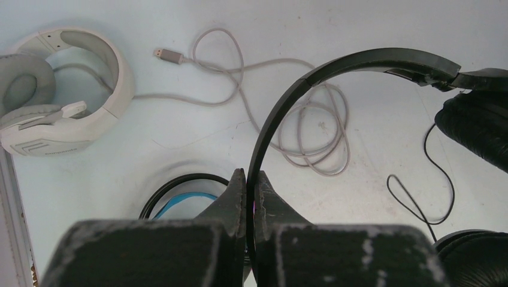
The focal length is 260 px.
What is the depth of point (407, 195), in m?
0.40
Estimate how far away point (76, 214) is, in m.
0.41
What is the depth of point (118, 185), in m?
0.41
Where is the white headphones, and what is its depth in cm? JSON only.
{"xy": [45, 128], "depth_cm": 33.0}
